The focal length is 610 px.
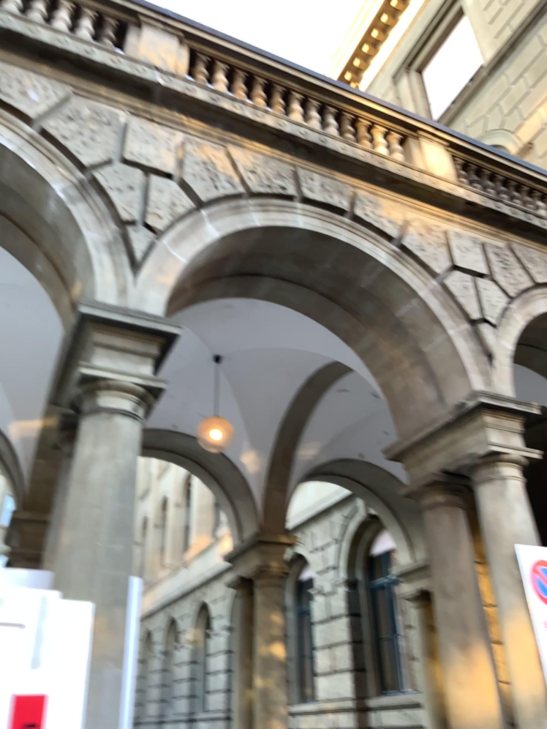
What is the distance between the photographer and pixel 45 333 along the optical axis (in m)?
4.43

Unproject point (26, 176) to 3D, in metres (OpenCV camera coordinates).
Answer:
(-1.68, -1.23, 4.17)

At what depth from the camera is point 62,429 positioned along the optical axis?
3.94 m

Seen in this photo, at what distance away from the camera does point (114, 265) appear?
396cm

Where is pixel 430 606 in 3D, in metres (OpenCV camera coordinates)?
(1.28, 2.02, 4.96)

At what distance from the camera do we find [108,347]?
3.61m

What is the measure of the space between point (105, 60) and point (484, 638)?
4.96m

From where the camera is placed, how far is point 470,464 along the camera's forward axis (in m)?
4.74

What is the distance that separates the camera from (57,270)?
15.0ft

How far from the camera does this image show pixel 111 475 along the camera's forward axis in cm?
322

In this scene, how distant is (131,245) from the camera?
4098mm

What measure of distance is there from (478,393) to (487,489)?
2.61 feet

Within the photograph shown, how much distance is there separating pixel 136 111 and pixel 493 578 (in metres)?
4.32

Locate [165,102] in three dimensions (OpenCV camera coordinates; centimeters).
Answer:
(-85, -201, 484)

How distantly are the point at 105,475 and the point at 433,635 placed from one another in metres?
3.15

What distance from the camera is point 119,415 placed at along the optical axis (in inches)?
135
